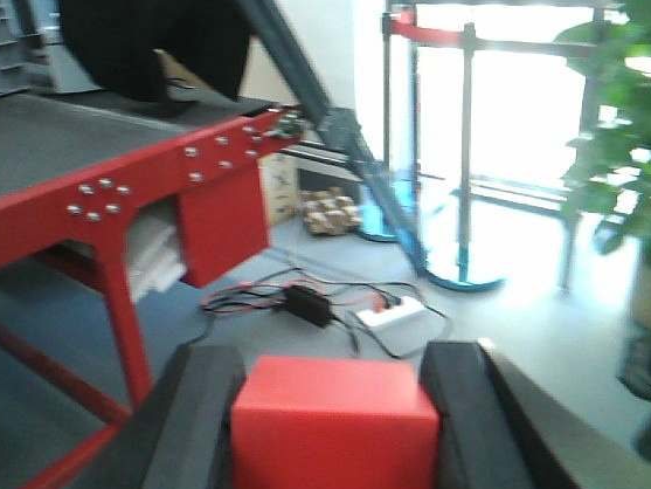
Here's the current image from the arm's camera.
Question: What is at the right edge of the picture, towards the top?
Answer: It's a plant with green leaves.

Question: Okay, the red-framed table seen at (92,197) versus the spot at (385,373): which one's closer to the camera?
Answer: spot at (385,373)

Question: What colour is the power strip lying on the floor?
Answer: The power strip is white.

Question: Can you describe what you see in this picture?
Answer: I see a red block-like object between my gripper's dark fingers, with a red metal-framed table on the left, cables and a power strip on the grey floor, and a leafy plant on the right near a bright window.

